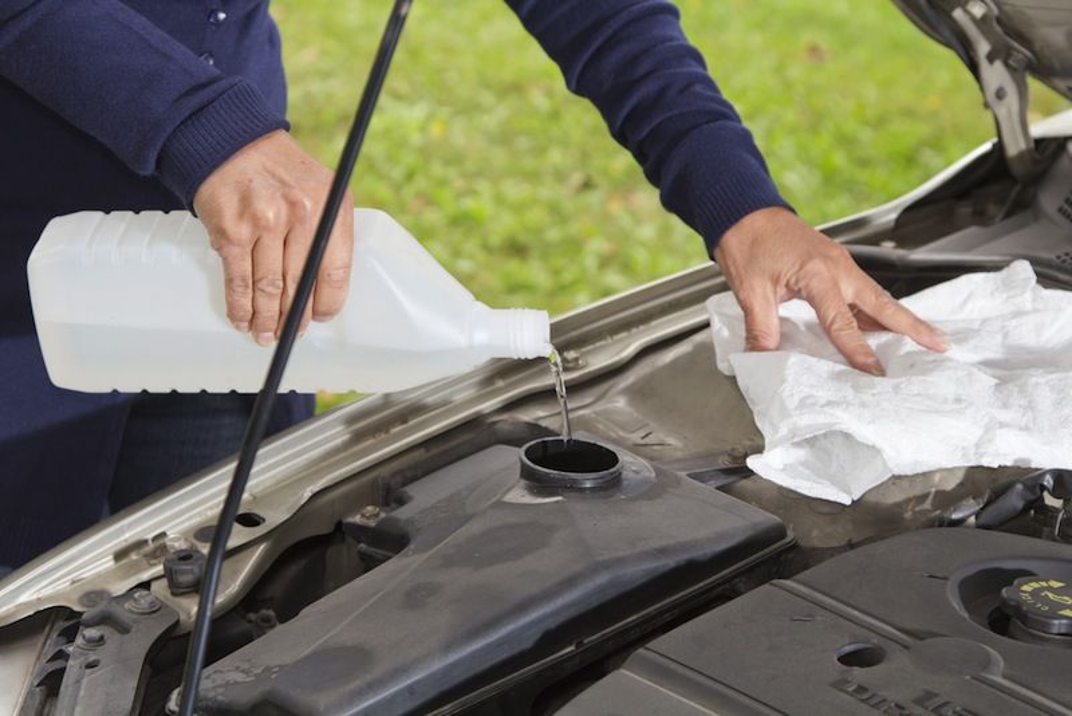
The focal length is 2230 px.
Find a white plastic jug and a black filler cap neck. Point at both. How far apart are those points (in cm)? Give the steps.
White plastic jug: pixel (192, 342), depth ≈ 124.4 cm
Black filler cap neck: pixel (570, 464), depth ≈ 121.0 cm
Gap in the image plane ≈ 22.1 cm
Depth gap = 124.4 − 121.0 = 3.4 cm
Distance = √(gap in the image plane² + depth gap²) = √(22.1² + 3.4²) = 22.4 cm
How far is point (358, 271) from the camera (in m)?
1.208
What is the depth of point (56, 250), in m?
1.240
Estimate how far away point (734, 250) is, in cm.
139.4
